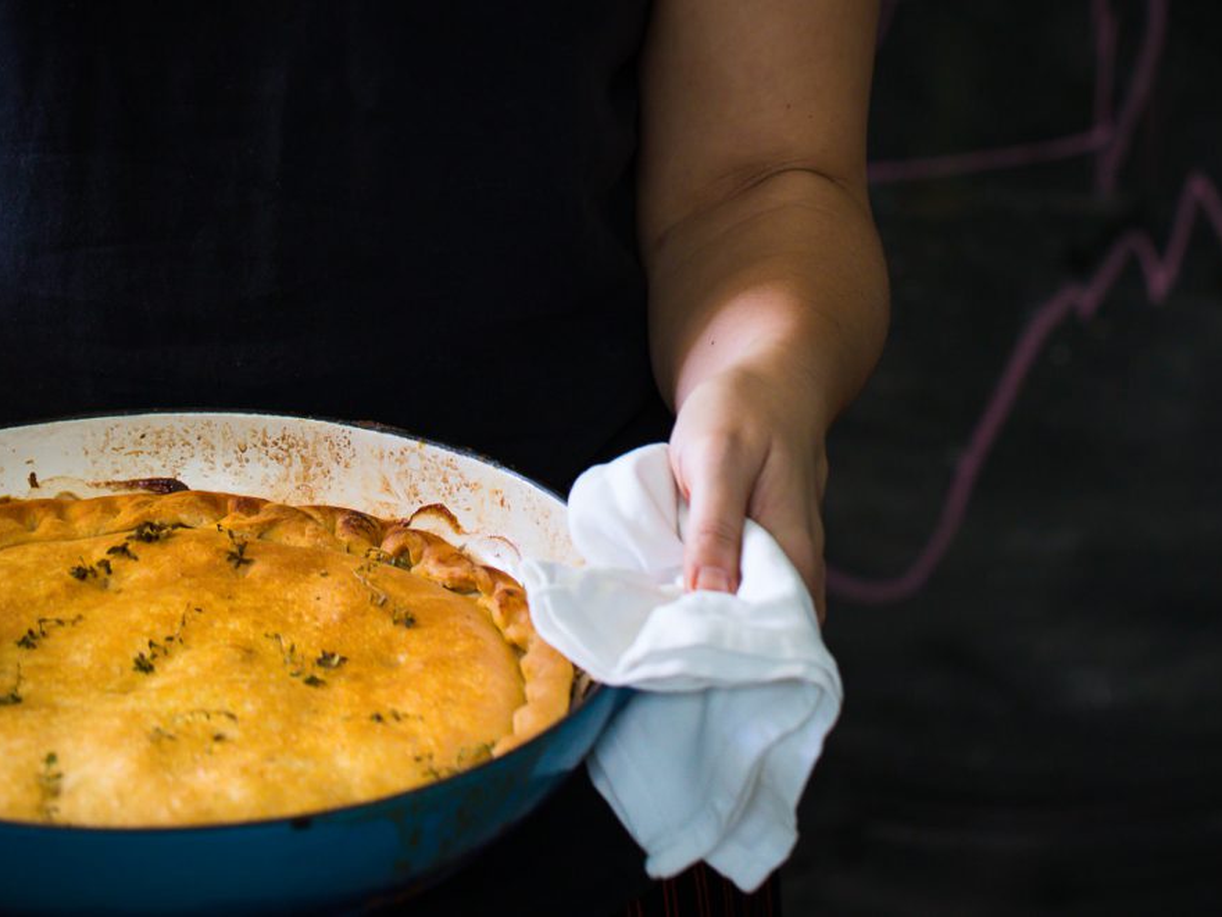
To fit around the folded cloth located at x=689, y=675, the fingers should spread 11.4 cm.
